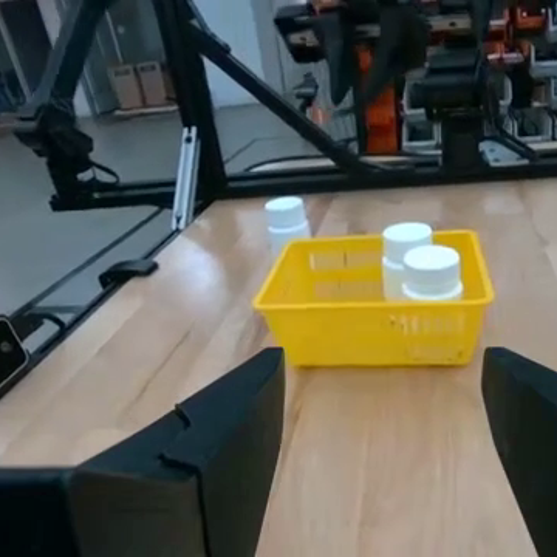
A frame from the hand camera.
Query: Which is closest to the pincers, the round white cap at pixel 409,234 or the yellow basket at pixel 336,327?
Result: the yellow basket
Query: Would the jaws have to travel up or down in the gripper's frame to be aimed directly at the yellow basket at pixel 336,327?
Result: down
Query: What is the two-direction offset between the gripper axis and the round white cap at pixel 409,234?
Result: 1.7 inches right and 1.6 inches down
